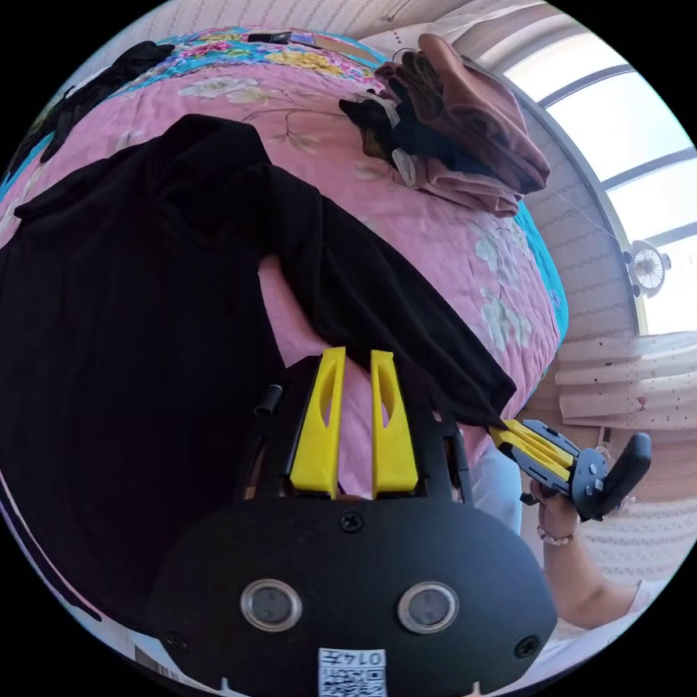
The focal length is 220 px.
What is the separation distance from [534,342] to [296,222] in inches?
18.43

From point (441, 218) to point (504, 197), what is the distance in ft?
0.487

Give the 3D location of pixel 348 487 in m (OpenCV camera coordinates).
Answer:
(-0.001, 0.116, 0.164)

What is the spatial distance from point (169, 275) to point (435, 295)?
9.68 inches

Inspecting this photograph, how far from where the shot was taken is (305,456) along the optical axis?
0.224 ft

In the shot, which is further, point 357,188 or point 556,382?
point 556,382

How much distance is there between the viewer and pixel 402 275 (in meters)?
0.210

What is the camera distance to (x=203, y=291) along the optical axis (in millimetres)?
138

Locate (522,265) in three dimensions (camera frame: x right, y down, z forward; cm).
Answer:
(41.2, -19.7, 40.3)

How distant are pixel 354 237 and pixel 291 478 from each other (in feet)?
0.614

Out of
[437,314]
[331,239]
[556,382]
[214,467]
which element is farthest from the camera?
[556,382]

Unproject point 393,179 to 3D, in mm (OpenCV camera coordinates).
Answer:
(61, -242, 259)

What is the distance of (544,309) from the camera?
41.5 cm

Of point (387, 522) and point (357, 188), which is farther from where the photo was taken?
point (357, 188)

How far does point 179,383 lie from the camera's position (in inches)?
4.86

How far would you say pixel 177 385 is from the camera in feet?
0.403

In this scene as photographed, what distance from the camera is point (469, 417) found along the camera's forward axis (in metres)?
0.223

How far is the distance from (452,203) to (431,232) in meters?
0.118

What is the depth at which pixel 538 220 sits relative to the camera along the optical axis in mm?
815

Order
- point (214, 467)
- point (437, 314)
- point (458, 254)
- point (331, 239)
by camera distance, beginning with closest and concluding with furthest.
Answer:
point (214, 467) → point (331, 239) → point (437, 314) → point (458, 254)

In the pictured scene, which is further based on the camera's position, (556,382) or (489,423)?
(556,382)

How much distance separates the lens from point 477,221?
13.07 inches

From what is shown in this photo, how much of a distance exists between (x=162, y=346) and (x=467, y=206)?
46.7 cm
